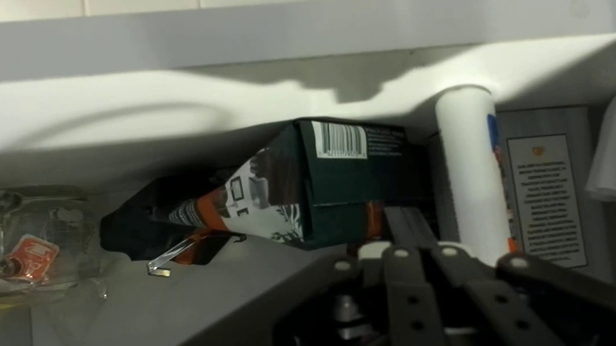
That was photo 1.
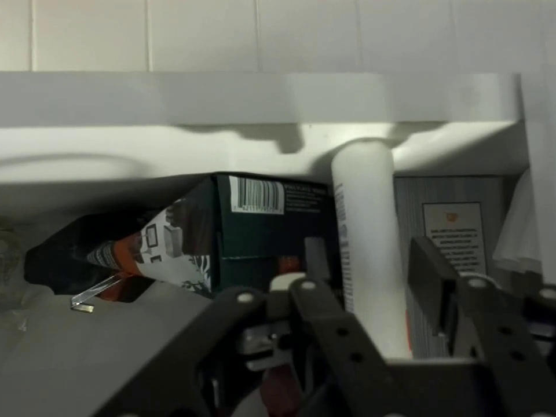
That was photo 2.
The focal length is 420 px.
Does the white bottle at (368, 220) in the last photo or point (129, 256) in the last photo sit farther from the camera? point (129, 256) in the last photo
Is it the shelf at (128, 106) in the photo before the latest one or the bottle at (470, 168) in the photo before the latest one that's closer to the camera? the shelf
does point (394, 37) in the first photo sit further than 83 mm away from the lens yes
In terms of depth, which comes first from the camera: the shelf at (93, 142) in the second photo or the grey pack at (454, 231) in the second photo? the shelf
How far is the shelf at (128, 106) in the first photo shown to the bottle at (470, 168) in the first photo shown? 144 mm
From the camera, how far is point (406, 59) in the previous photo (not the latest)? 146 mm
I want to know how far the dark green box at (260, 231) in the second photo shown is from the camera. 229 mm
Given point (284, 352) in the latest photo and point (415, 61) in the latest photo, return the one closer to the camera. point (284, 352) in the latest photo
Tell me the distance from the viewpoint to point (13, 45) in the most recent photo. 430 mm
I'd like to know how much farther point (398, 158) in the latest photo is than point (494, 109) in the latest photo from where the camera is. 52 mm
